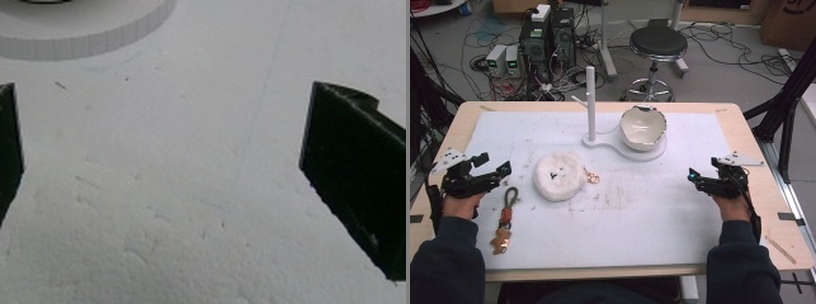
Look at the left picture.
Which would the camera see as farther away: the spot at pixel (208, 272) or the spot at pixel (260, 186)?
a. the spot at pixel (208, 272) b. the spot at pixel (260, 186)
b

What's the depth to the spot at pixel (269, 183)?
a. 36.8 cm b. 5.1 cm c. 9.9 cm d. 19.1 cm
d

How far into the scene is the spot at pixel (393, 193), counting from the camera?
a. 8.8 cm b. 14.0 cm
a

